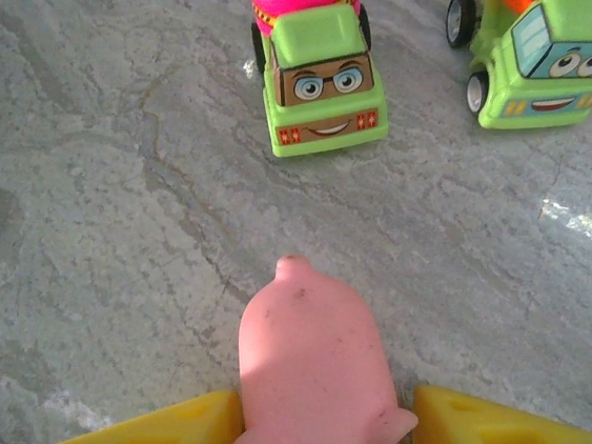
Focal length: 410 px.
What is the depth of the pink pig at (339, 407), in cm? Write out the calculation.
Physical span ~ 3.5 cm
Endpoints: (238, 343), (397, 443)
Span in the image = sqrt((397 - 238)**2 + (443 - 343)**2) = 188 px
Distance from the camera = focal length * physical span / span in the image = 410 * 3.5 / 188 = 7.6 cm
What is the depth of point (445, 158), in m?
0.111
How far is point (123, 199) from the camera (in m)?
0.110
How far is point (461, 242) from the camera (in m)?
0.105
